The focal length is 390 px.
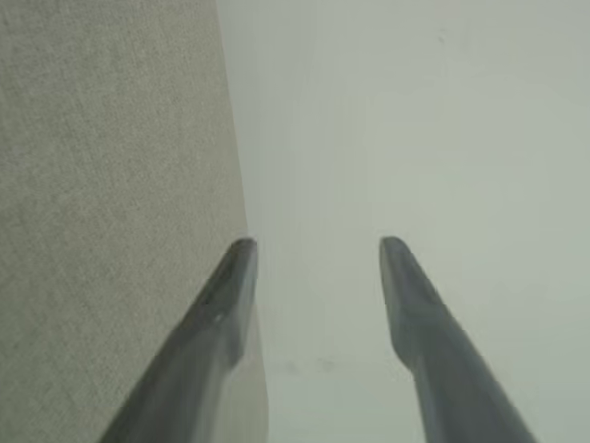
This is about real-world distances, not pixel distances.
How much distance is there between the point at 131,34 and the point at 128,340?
163 millimetres

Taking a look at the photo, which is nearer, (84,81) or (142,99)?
(84,81)

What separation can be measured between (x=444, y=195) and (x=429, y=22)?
268 mm

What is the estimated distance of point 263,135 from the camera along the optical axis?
24.50 inches

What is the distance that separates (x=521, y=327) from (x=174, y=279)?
766 millimetres

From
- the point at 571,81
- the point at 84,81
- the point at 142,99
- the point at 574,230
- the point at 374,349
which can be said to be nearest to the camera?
the point at 84,81

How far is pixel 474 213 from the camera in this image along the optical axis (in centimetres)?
64.3

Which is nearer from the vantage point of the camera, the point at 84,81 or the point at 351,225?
the point at 84,81

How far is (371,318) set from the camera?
81.9cm

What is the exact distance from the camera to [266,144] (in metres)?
0.63

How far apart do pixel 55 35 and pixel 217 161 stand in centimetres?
18.4

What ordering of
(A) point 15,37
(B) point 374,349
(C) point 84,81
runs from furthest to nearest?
(B) point 374,349 > (C) point 84,81 > (A) point 15,37

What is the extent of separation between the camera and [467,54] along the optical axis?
508mm

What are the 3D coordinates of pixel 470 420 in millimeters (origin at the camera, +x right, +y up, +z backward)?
(28, -33, -61)

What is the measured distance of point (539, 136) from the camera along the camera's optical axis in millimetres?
552

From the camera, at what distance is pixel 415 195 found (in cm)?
64.1

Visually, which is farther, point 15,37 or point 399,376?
point 399,376

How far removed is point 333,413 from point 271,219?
2.067 feet

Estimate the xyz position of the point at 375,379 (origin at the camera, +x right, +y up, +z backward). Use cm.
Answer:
(19.2, -38.2, -93.4)

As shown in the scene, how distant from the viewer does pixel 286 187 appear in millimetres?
670

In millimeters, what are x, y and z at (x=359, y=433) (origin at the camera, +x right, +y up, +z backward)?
(180, -598, -1084)

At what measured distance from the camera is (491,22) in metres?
0.48

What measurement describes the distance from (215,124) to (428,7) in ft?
1.12
